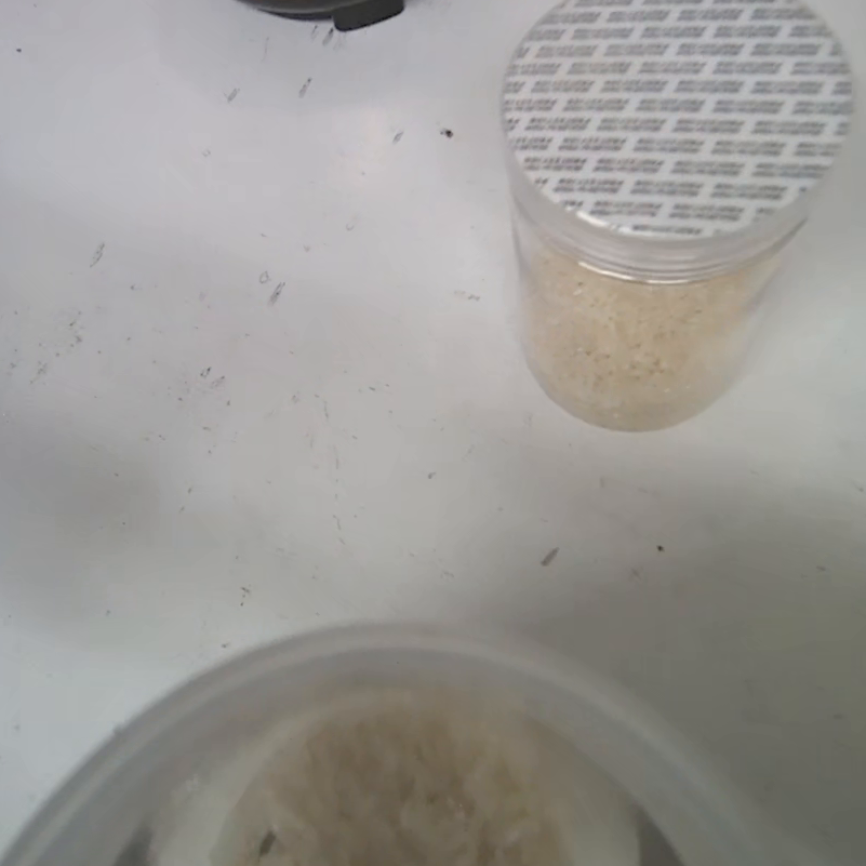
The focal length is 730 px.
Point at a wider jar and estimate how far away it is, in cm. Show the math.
Pixel: (678, 93)
Edges: (504, 124), (780, 249)
Size in the image = √((780 - 504)² + (249 - 124)²) = 303 px
Physical size ≈ 7.2 cm
Depth = focal length × physical size / size in the image = 730 × 7.2 / 303 = 17.3 cm
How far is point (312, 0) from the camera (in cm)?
36.4
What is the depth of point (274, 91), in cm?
38.4
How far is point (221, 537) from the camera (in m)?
0.282
